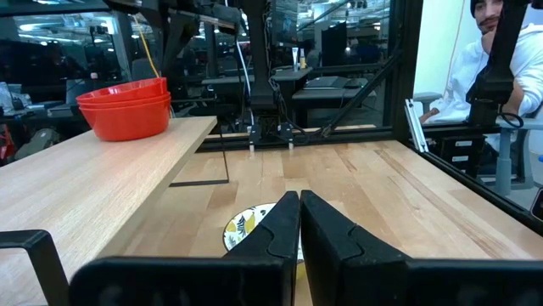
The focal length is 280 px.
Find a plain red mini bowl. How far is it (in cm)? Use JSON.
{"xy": [134, 122], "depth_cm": 36.7}
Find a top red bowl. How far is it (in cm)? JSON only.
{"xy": [146, 88], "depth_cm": 37.2}
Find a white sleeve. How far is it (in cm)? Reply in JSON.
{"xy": [529, 79], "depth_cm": 105.8}
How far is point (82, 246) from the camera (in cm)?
16.0
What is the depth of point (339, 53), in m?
2.803
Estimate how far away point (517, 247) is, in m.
0.345
